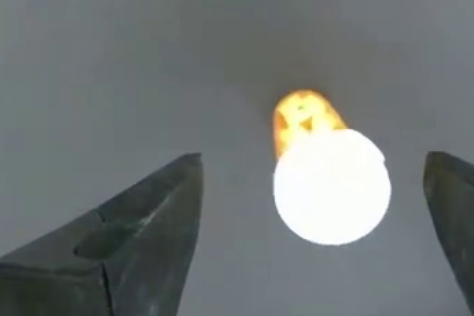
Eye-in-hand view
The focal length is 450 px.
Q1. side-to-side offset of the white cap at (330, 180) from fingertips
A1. right: 0.4 centimetres

